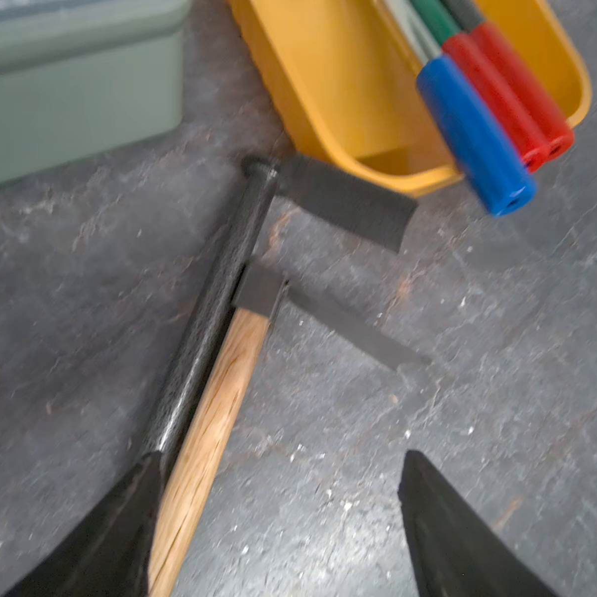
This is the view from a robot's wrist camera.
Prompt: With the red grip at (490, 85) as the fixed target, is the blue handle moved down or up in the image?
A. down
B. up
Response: B.

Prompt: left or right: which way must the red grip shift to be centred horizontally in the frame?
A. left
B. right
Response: A.

